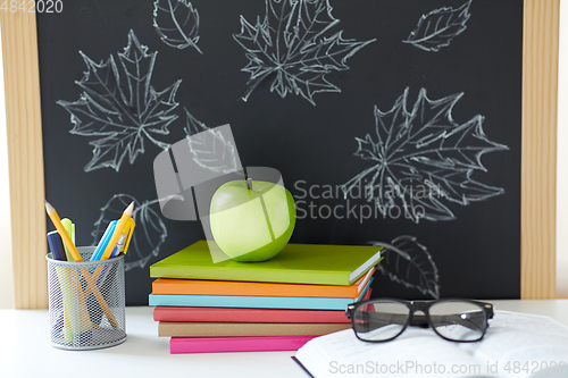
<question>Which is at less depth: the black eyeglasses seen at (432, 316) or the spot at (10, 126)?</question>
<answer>The black eyeglasses seen at (432, 316)</answer>
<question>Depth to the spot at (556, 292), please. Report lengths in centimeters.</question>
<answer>About 83.5 centimeters</answer>
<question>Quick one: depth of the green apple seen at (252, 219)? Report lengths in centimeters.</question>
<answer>About 69.8 centimeters</answer>
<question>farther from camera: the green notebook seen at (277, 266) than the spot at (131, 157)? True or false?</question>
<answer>False</answer>
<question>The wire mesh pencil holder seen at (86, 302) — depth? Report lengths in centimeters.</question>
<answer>About 68.2 centimeters</answer>
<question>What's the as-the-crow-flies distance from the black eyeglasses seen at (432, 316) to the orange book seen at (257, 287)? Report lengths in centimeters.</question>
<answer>About 16.5 centimeters</answer>
